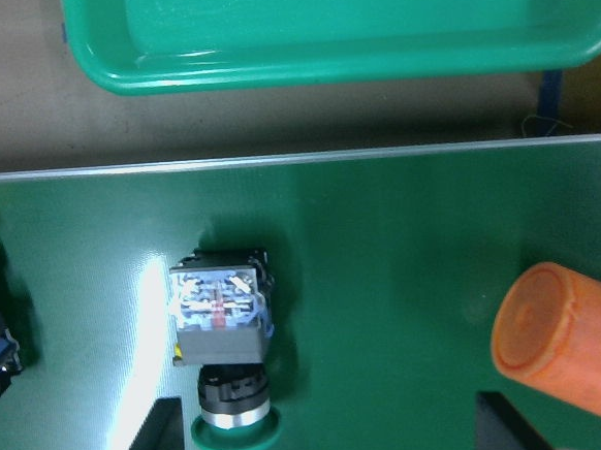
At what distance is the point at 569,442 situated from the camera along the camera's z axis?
212 millimetres

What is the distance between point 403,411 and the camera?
0.214 metres

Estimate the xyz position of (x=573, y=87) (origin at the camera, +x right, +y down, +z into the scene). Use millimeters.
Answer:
(136, -69, 242)

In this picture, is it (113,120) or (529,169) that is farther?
(113,120)

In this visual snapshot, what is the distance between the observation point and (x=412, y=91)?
24.8cm

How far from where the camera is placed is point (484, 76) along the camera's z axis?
24.4 centimetres

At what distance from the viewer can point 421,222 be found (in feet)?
0.640

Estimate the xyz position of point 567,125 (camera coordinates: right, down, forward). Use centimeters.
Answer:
(13.5, -5.0, 24.6)

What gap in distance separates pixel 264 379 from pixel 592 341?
4.73 inches

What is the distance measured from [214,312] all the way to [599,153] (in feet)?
0.519

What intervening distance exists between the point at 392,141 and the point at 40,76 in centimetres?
19.3

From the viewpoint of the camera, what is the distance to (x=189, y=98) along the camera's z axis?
25.5 cm

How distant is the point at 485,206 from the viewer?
192 mm

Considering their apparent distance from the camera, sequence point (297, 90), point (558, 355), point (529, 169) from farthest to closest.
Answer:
point (297, 90) > point (529, 169) > point (558, 355)

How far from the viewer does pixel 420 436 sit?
216mm

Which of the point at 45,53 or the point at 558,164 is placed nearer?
the point at 558,164

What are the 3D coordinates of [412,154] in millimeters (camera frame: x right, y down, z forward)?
(44, -28, 189)

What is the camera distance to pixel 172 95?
25.6 cm

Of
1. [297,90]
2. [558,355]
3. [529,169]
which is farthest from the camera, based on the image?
[297,90]

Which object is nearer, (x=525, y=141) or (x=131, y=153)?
(x=525, y=141)

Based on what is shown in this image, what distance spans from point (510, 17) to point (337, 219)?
133mm

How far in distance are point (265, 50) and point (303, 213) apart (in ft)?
0.306

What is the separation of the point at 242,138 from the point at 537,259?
0.506 feet
